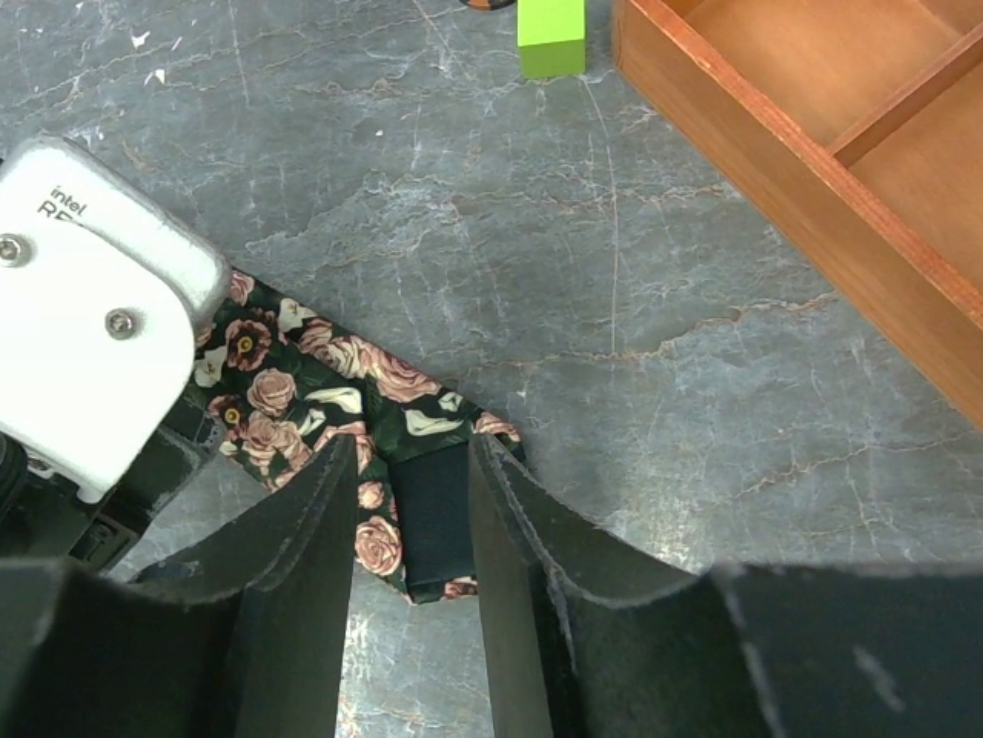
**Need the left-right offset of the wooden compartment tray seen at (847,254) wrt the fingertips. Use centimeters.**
Right by 13.8cm

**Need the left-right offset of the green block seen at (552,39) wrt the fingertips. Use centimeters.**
Right by 5.1cm

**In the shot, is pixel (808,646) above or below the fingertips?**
Below

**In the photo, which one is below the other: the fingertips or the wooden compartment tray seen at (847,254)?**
The fingertips

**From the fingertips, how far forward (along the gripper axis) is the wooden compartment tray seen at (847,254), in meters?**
0.081m

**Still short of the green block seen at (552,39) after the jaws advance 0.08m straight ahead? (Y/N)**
Y

